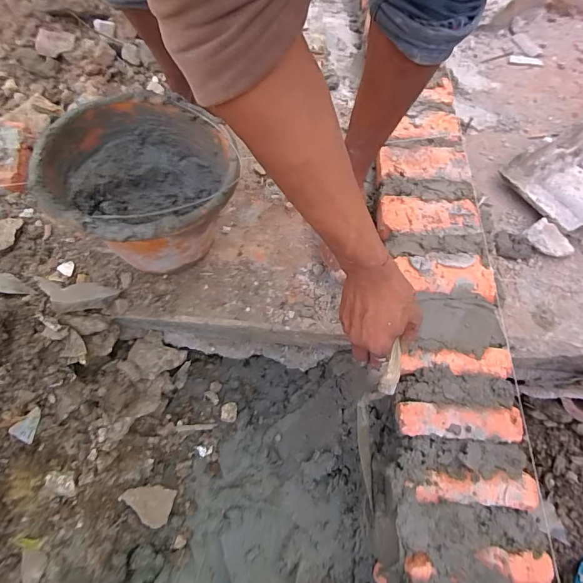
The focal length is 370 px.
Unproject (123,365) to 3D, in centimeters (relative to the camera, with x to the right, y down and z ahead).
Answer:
(-26.0, 11.5, 58.0)

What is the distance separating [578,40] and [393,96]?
814 millimetres

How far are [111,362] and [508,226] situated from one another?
0.715m

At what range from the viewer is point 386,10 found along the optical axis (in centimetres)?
38.4

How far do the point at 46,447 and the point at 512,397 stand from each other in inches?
25.06

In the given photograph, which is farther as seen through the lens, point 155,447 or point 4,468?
point 155,447

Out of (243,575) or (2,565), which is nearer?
(2,565)

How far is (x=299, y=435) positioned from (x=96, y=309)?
38.0cm

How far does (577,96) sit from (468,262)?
0.578m

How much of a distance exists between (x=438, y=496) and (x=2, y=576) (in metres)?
0.539

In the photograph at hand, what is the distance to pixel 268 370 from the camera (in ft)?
2.334

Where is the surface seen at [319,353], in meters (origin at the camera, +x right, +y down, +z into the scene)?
(0.048, 0.106, 0.638)

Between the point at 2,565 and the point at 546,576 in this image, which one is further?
the point at 2,565

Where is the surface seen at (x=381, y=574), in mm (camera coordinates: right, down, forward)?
(106, 333, 441)

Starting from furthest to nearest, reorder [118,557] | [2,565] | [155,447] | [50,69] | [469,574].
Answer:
[50,69], [155,447], [118,557], [2,565], [469,574]

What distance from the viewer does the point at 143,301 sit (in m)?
0.575

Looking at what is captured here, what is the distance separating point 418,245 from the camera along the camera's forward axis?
1.901 feet

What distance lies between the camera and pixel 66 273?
1.920 ft

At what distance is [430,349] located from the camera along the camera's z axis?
51.1 centimetres

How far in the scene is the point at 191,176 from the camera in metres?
0.582

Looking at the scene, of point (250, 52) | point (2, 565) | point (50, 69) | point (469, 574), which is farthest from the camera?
point (50, 69)

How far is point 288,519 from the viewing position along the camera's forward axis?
557mm

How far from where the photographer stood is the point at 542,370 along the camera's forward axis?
2.106ft
